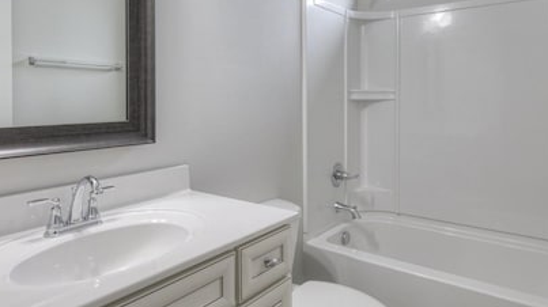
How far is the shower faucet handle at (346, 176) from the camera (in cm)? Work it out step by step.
Opposite edges: (330, 174), (359, 174)
Physical size ≈ 18.9 cm
Apparent size = 359 - 330 = 29 px
Focal length ≈ 380 px
Distance from the camera = focal length × physical size / apparent size = 380 × 18.9 / 29 = 247.7 cm
